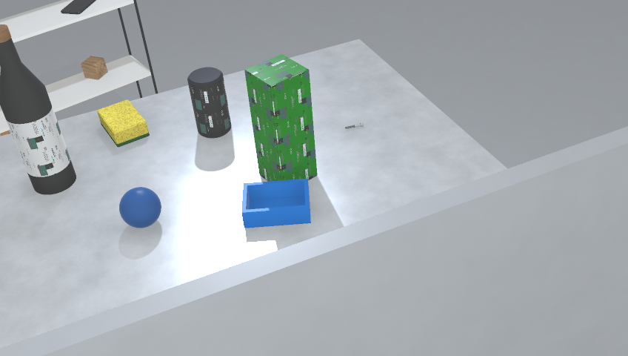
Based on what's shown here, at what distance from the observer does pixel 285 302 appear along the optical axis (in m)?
0.55

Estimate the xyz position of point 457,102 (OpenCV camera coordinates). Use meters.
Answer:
(0.585, -0.307, 2.841)

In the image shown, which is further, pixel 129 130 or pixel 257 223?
pixel 129 130

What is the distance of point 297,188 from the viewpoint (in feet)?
3.83

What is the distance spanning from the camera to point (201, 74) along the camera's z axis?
1.28m

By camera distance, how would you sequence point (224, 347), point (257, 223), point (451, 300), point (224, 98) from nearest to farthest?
point (224, 347) → point (451, 300) → point (257, 223) → point (224, 98)

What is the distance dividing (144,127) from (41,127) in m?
0.23

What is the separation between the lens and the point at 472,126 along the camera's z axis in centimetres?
270.1

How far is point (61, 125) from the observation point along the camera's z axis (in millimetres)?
1407

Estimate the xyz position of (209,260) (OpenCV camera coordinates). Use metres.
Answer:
(-0.162, 0.127, 1.073)

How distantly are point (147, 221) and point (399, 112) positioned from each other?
1.771 feet

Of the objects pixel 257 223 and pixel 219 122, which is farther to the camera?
pixel 219 122

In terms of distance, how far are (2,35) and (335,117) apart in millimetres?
608

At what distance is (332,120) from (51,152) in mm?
518

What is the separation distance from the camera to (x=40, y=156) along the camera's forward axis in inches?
46.47

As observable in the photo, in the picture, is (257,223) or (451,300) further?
(257,223)

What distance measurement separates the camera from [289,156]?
1.16m

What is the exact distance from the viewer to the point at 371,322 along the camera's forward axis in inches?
23.91

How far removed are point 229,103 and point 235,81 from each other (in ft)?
0.28

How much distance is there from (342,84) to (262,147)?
0.35 m

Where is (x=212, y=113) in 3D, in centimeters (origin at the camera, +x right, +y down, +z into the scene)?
(-18.8, -12.1, 129.7)

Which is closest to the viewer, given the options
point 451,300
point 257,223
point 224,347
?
point 224,347

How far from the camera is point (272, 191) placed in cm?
117.0
